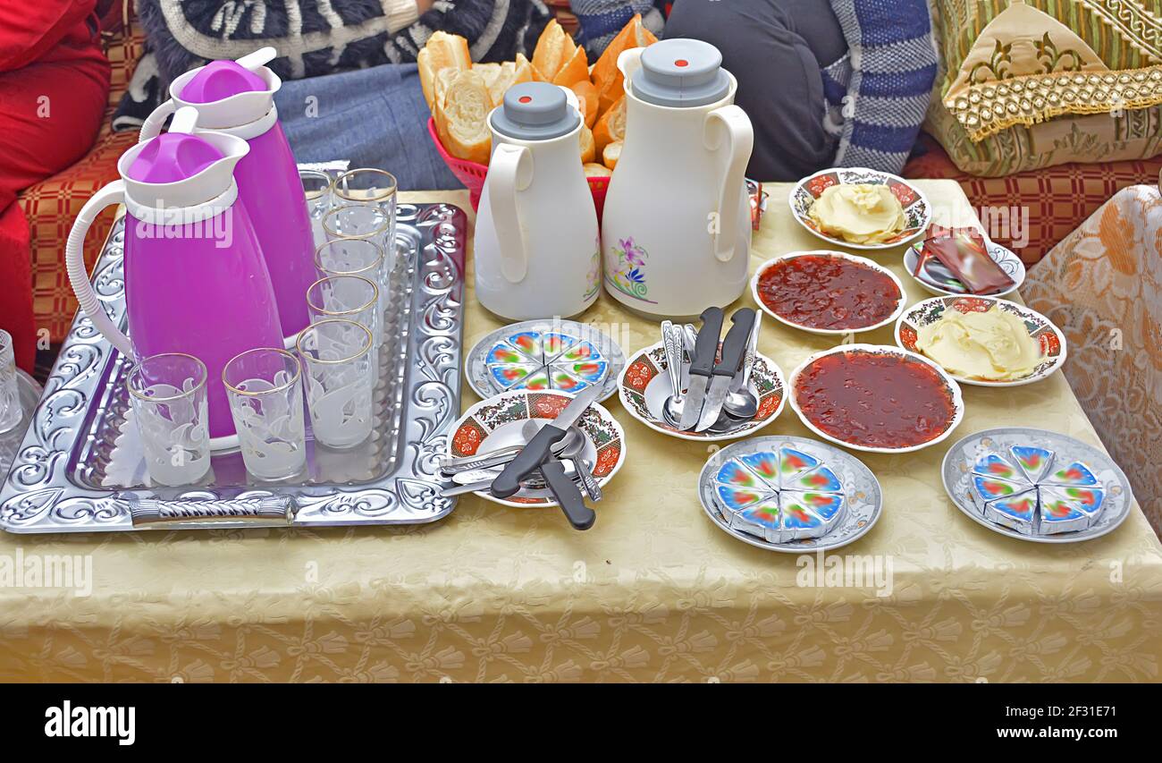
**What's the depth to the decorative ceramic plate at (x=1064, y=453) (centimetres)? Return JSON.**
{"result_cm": 138.5}

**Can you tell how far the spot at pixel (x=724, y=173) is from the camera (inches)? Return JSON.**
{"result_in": 57.1}

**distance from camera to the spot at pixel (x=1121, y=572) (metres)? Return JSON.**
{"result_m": 1.294}

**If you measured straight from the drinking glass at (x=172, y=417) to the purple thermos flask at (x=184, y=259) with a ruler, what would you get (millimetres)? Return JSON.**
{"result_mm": 125}

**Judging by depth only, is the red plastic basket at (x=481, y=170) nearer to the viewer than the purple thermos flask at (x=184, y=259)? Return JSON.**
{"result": false}

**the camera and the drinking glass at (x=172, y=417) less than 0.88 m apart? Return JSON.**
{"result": false}

